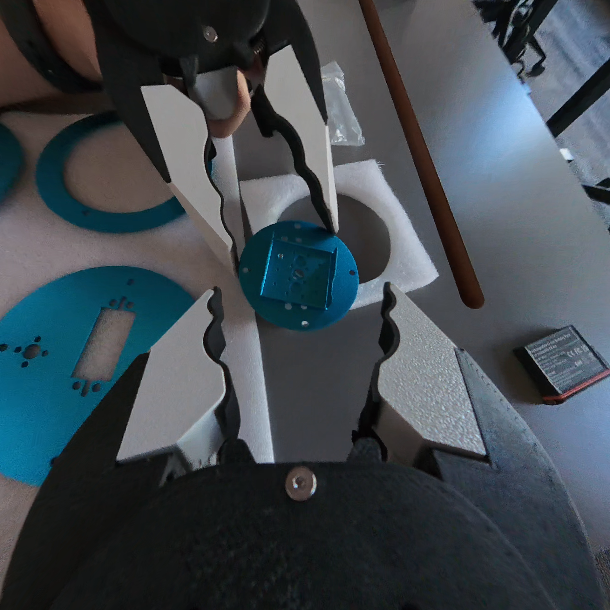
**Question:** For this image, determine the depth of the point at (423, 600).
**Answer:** 3.7 cm

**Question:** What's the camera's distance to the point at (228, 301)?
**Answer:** 17.1 cm

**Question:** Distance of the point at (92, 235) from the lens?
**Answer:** 17.4 cm

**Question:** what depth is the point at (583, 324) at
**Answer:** 20.5 cm

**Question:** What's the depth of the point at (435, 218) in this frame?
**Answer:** 22.8 cm

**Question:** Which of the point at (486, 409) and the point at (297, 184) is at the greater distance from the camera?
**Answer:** the point at (297, 184)

